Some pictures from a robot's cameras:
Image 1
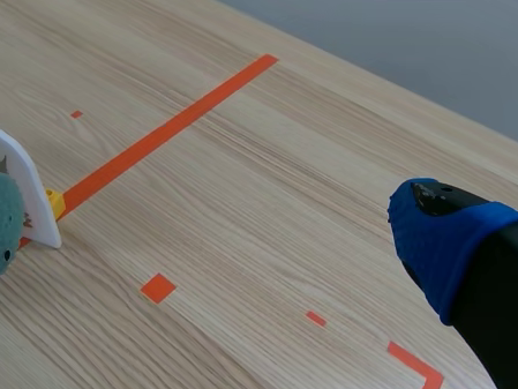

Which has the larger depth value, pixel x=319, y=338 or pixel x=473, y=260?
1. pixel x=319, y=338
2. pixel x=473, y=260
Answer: 1
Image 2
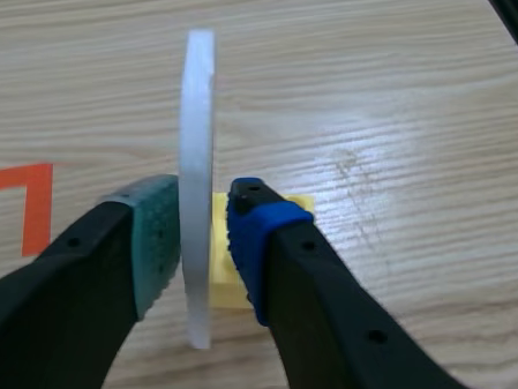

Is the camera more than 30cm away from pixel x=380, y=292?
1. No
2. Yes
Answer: 1
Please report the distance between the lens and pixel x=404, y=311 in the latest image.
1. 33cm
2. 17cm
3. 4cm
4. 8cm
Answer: 2
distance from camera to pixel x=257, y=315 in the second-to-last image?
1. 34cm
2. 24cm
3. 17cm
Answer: 1
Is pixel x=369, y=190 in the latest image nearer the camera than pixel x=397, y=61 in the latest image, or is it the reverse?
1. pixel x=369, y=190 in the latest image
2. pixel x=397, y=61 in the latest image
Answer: 1
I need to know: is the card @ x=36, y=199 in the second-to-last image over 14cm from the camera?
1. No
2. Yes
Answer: 2
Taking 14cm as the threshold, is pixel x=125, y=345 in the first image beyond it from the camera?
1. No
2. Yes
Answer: 2
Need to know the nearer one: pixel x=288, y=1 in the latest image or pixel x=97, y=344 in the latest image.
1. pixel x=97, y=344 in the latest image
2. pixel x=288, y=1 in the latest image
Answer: 1
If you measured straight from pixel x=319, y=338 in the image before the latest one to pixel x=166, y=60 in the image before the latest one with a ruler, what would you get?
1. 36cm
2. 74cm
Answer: 1
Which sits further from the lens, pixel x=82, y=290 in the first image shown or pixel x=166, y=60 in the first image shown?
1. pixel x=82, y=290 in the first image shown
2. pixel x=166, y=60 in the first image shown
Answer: 2
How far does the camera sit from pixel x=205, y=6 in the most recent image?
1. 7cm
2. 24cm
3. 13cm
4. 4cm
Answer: 2
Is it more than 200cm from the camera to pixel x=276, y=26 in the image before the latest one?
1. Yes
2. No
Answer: 2
